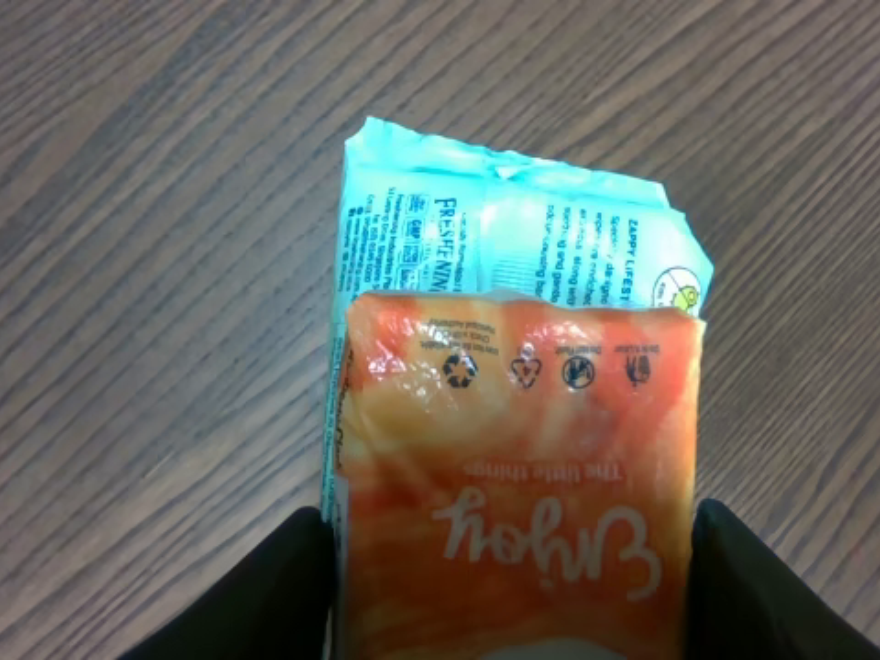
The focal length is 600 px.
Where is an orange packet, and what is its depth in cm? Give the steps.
Position in the image: (519, 404)
Edge pixels: (340, 474), (692, 488)
Apparent size = sqrt((692 - 340)**2 + (488 - 474)**2) = 352 px
Actual size ~ 5.0 cm
Depth = focal length * actual size / apparent size = 600 * 5.0 / 352 = 8.5 cm
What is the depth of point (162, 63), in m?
0.220
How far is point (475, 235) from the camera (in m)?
0.110
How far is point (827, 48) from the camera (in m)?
0.249
